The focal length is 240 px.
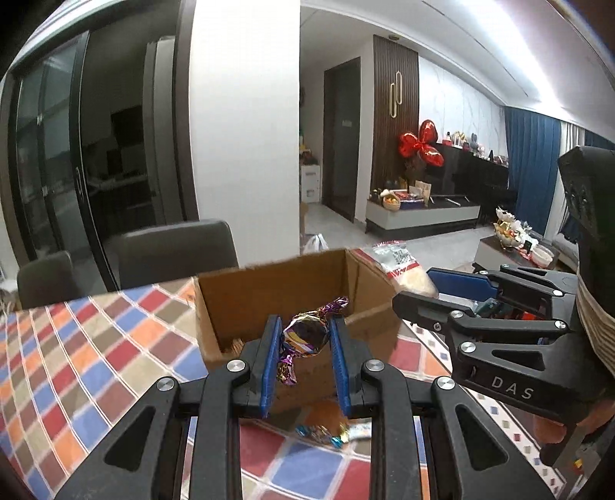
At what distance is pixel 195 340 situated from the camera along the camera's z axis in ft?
1.237

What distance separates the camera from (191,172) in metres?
1.065

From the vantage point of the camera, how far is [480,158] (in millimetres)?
2596

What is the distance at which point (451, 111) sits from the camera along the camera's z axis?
2.216 metres

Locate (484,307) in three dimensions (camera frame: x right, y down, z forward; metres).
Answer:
(0.509, 0.129, 0.516)

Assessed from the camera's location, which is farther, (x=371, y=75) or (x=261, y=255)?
(x=371, y=75)

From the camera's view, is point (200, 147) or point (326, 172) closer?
point (200, 147)

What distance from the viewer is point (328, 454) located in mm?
217

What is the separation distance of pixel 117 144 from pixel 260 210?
9.250ft

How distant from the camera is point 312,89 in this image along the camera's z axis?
2965mm

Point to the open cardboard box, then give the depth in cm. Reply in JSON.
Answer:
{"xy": [250, 304], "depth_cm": 33.7}

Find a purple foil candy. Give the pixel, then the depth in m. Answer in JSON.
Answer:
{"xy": [306, 339], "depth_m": 0.114}

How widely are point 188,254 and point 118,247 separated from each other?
0.233 meters

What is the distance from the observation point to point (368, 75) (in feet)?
6.055

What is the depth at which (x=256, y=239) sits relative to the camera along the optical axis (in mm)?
1399

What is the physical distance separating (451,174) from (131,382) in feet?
11.444

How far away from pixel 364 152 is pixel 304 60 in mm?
2051

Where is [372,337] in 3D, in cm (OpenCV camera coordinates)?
(7.5, 8.4, 24.6)

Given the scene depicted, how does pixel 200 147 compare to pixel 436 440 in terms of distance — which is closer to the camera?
pixel 436 440
